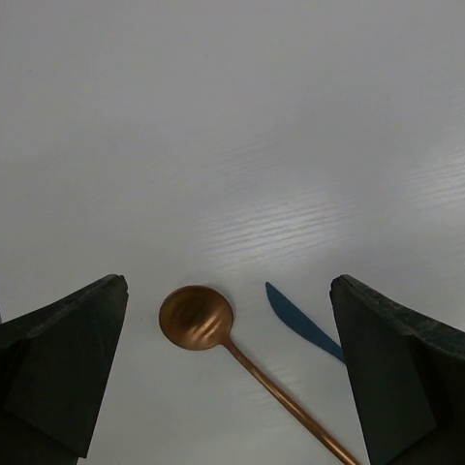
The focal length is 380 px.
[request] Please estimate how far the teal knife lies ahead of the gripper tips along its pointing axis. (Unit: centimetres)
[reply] ~3.9 cm
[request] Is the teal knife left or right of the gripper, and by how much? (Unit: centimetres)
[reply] Right: 4.2 cm
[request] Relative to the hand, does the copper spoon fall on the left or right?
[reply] Left
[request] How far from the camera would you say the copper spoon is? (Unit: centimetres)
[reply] ~25.6 cm
